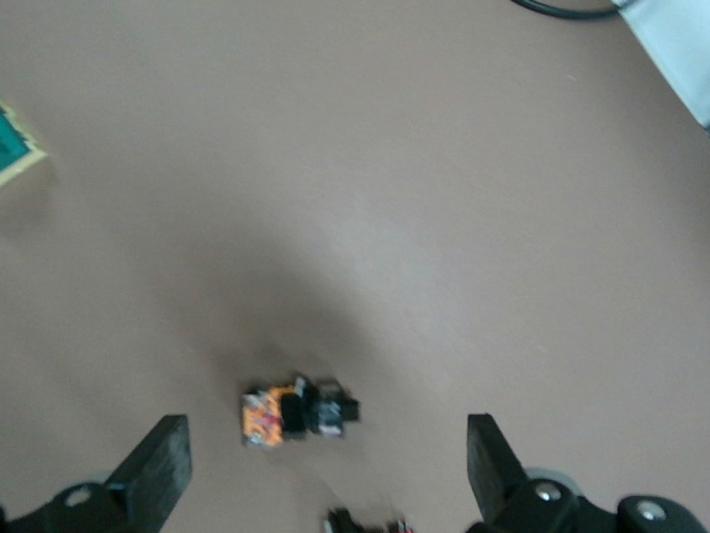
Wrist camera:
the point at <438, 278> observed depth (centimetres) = 34.6
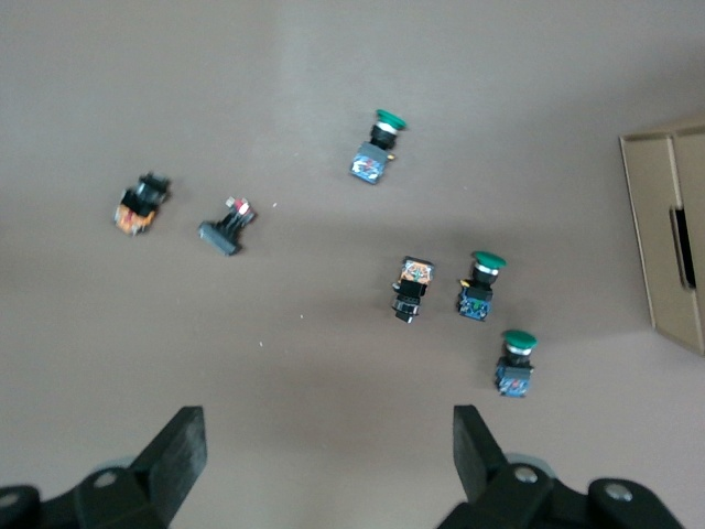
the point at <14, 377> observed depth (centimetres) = 59.5
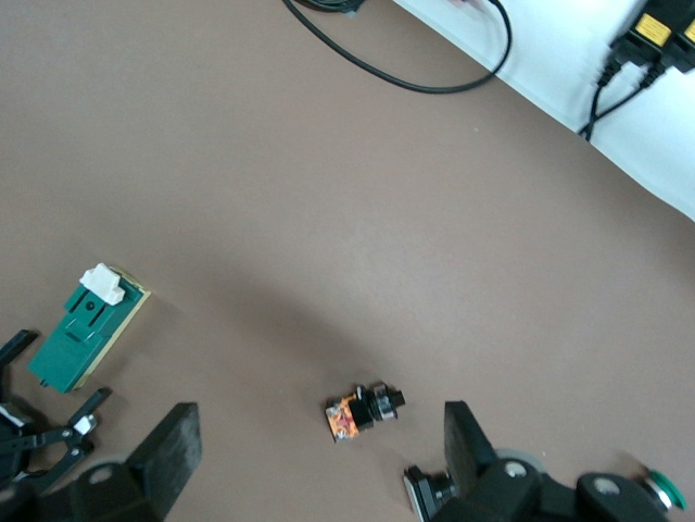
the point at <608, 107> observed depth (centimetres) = 44.9
